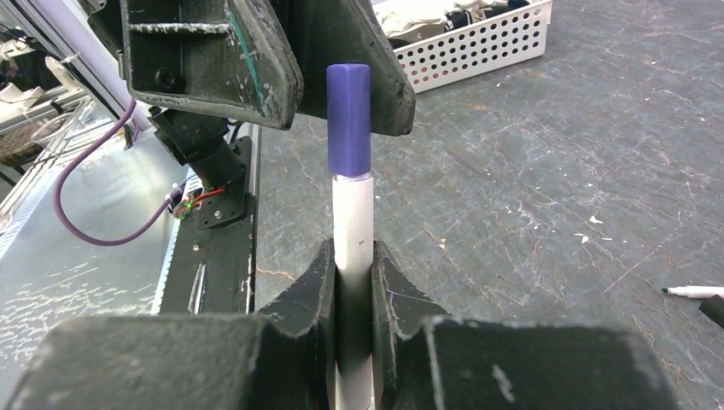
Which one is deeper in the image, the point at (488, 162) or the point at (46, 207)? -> The point at (46, 207)
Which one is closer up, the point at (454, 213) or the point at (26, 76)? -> The point at (454, 213)
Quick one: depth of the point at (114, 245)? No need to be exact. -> 54 cm
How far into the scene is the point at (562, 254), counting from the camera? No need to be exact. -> 33 cm
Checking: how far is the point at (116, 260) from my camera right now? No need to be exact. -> 51 cm
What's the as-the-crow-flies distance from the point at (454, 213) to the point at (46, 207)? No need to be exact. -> 75 cm
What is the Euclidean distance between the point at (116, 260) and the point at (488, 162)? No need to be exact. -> 52 cm
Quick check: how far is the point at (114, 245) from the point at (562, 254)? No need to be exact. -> 58 cm
